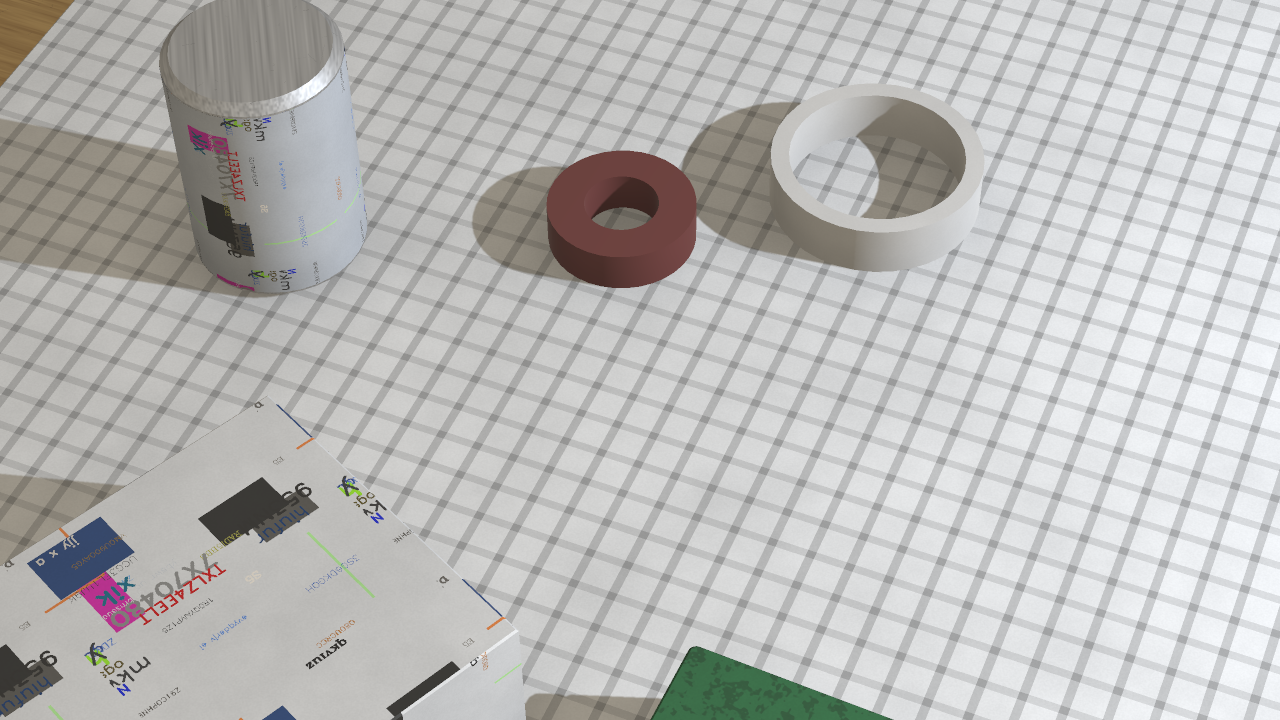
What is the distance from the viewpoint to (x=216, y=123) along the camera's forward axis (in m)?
1.014

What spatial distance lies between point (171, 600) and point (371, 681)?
0.264 feet

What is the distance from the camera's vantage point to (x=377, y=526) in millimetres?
926

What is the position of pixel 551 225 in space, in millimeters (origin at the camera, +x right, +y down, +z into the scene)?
(-37, -57, 1091)

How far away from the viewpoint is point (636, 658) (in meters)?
0.966

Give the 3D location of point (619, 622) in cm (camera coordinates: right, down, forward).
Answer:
(-0.8, 10.0, 97.7)

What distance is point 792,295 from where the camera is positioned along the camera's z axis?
1087mm

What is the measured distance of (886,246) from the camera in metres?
1.084

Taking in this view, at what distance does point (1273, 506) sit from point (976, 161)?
0.200 m

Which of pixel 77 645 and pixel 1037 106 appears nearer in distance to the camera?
pixel 77 645

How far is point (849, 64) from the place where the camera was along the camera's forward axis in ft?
3.876

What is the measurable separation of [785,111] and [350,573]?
13.95 inches

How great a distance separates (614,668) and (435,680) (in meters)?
0.101

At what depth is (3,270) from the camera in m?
1.102

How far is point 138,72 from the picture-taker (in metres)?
1.184

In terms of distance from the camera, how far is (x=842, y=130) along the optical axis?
3.758 feet

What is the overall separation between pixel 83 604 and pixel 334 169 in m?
0.232

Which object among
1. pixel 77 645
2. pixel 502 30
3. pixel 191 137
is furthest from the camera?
pixel 502 30

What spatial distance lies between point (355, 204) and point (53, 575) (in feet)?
0.780

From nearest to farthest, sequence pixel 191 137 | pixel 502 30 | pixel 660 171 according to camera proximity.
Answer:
pixel 191 137
pixel 660 171
pixel 502 30

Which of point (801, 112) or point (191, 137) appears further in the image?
point (801, 112)

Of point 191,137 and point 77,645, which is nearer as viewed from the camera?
point 77,645

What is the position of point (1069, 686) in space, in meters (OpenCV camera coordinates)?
(0.159, 0.121, 0.955)
